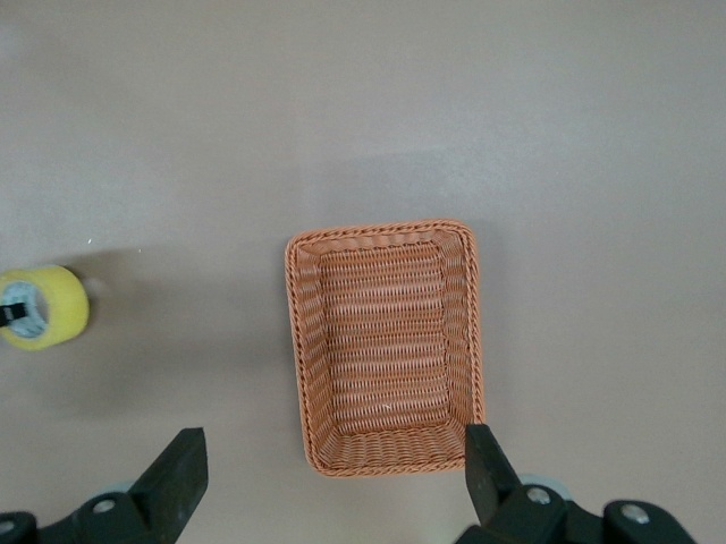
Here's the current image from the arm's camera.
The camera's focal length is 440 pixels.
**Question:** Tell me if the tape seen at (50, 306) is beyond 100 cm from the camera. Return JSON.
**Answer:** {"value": false}

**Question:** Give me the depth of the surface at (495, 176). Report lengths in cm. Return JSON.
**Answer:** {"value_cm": 59.6}

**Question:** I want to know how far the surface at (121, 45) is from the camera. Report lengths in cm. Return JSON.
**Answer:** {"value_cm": 59.4}

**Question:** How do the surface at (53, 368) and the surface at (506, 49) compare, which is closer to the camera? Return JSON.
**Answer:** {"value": "surface at (506, 49)"}

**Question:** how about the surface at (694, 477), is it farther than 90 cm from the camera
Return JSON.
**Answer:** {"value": false}

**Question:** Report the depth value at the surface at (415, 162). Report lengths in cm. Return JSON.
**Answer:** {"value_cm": 59.8}

